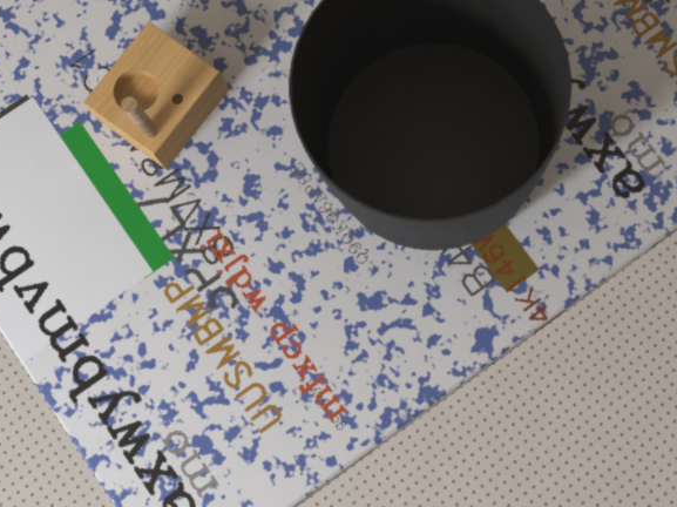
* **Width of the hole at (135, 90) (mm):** 29
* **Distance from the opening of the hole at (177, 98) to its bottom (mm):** 7
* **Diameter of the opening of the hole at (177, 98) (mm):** 7
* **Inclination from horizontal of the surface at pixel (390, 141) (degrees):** 0
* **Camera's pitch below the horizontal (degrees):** 78
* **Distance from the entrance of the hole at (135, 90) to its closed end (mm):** 12
